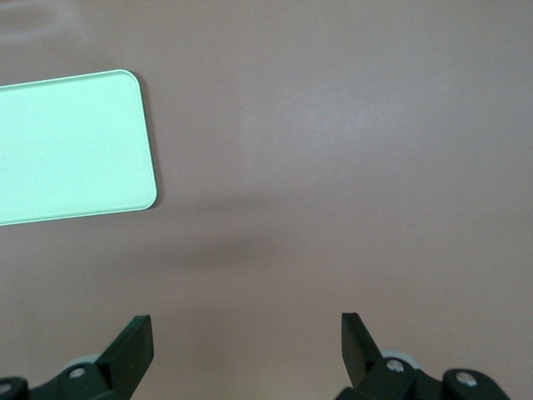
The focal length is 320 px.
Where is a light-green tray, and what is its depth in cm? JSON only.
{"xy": [77, 158], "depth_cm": 62.8}
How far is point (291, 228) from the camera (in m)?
0.63
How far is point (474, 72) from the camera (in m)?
0.56
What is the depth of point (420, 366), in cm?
65.5
